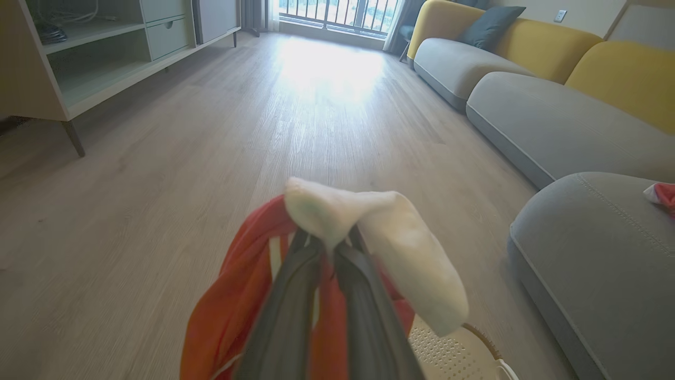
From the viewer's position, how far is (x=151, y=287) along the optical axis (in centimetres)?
56.1

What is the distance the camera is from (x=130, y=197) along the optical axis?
29.66 inches

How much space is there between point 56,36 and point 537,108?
177.8 cm

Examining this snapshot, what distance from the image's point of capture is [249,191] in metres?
0.85

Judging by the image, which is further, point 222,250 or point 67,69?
point 67,69

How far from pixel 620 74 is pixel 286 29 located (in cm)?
315.8

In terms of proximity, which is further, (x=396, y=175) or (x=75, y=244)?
(x=396, y=175)

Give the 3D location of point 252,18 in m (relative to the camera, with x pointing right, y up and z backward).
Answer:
(-0.940, 1.860, -2.905)

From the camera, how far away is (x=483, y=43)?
2170mm

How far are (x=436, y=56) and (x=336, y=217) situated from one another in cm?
246.0

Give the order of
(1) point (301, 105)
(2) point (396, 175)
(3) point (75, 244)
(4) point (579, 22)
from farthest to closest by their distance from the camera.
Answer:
(4) point (579, 22)
(1) point (301, 105)
(2) point (396, 175)
(3) point (75, 244)

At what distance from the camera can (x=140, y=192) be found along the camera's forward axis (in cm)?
77.2

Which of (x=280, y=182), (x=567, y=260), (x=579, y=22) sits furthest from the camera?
(x=579, y=22)

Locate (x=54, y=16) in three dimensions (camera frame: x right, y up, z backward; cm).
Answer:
(-100.0, 59.0, -85.1)

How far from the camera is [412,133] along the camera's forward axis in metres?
1.42

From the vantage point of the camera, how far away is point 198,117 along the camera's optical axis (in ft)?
3.90

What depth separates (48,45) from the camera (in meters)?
0.68

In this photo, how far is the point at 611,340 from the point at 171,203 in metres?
1.06

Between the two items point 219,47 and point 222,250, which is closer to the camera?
point 222,250

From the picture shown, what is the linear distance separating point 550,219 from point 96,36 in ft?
4.68

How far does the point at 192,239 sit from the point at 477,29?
278.7cm

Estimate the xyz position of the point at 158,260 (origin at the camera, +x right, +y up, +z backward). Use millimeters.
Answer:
(-424, -189, -614)

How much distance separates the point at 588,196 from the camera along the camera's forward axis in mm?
528
